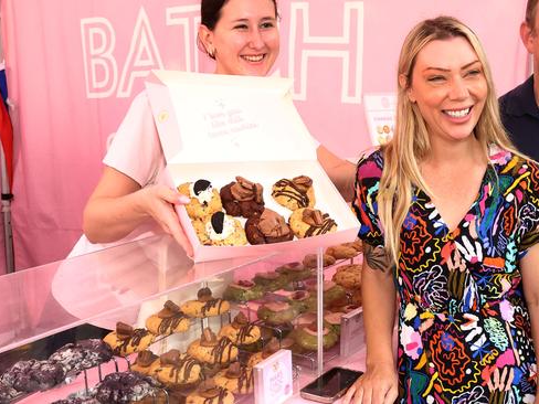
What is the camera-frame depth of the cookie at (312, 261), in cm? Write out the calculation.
Opposite edges: (302, 262), (334, 259)
Physical size parallel to the image plane ≈ 8.8 cm
Size in the image = sqrt((334 - 302)^2 + (262 - 259)^2) = 32 px
Focal length ≈ 640 px
Distance from the camera = focal length * physical size / size in the image = 640 * 8.8 / 32 = 176.0 cm
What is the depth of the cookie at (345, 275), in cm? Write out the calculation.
Opposite edges: (332, 277), (361, 277)
Physical size parallel to the image plane ≈ 8.7 cm
Size in the image = 361 - 332 = 29 px
Distance from the camera = focal length * physical size / size in the image = 640 * 8.7 / 29 = 192.0 cm
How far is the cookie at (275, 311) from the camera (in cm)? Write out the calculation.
Opposite edges: (257, 313), (298, 313)
Physical size parallel to the image plane ≈ 10.7 cm
Size in the image = 298 - 257 = 41 px
Distance from the camera = focal length * physical size / size in the image = 640 * 10.7 / 41 = 167.0 cm
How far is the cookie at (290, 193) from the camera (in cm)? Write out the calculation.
Opposite edges: (271, 193), (314, 193)
Physical size parallel to the image plane ≈ 10.9 cm
Size in the image = 314 - 271 = 43 px
Distance from the camera = focal length * physical size / size in the image = 640 * 10.9 / 43 = 162.2 cm
